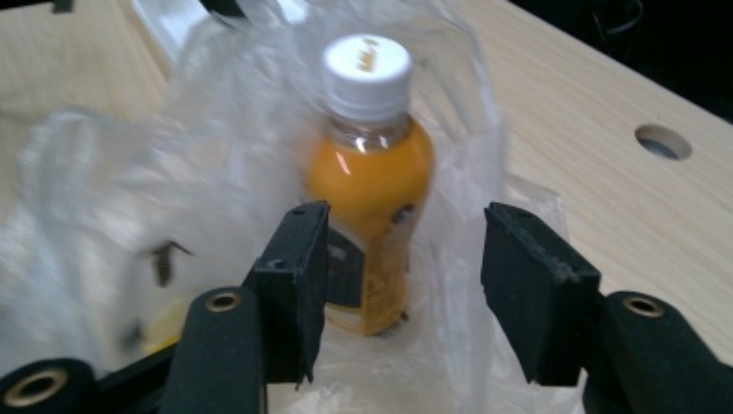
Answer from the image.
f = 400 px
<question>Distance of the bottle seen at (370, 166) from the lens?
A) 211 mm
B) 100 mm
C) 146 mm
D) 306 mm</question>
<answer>C) 146 mm</answer>
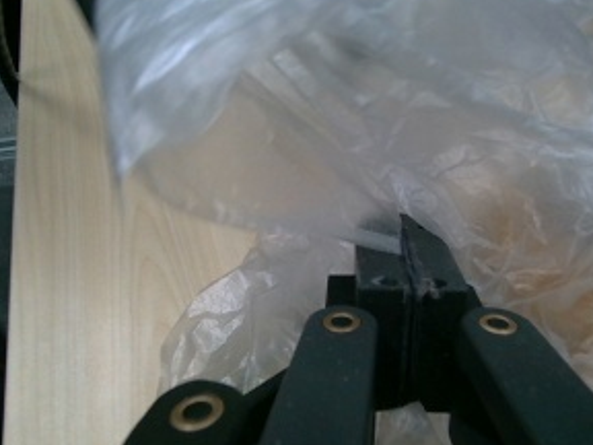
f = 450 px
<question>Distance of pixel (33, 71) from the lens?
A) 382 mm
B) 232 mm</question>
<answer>A) 382 mm</answer>
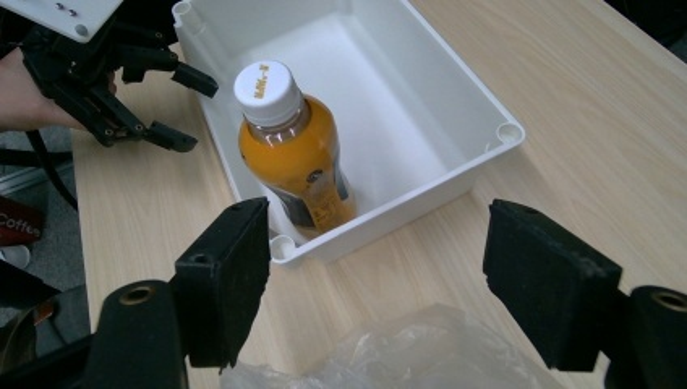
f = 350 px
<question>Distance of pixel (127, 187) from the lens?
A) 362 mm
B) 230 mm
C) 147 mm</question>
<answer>A) 362 mm</answer>
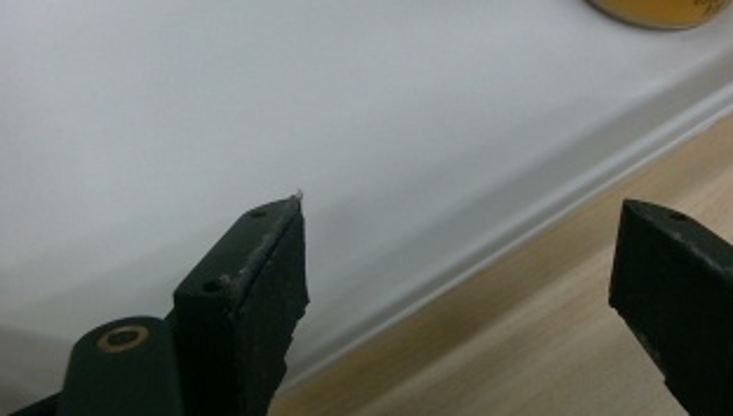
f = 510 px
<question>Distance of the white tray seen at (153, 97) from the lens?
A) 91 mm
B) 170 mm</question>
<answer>B) 170 mm</answer>
